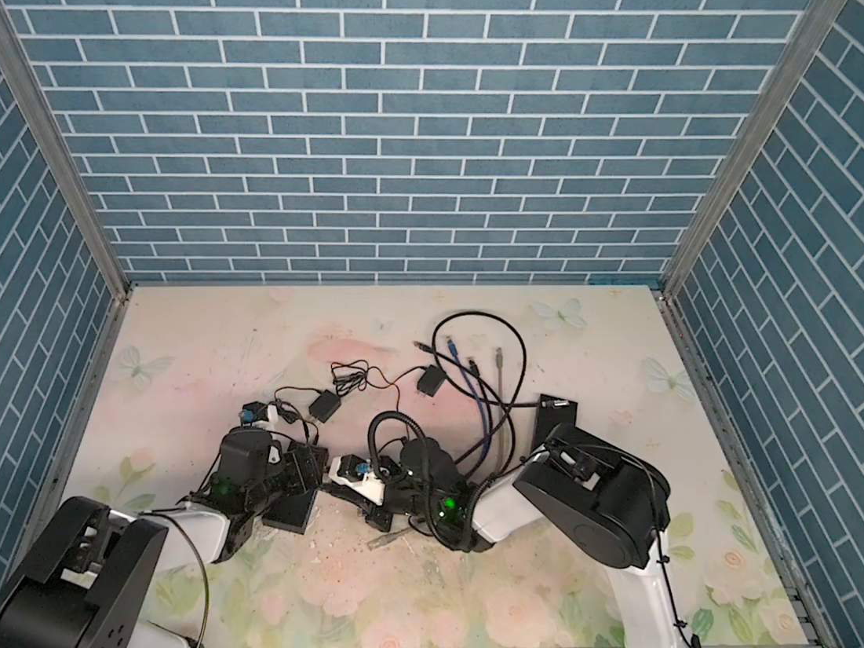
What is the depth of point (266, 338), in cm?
115.2
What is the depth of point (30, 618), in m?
0.443
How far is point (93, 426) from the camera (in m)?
1.027
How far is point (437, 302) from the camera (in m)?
1.221
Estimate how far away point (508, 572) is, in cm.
86.1
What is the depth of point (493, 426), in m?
1.004
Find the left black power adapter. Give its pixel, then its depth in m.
(327, 404), 1.030 m
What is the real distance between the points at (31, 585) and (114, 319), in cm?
87.6
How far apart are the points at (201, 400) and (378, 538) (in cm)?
41.2
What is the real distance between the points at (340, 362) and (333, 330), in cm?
9.3
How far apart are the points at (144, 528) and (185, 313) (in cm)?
76.7
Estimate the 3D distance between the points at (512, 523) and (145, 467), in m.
0.616
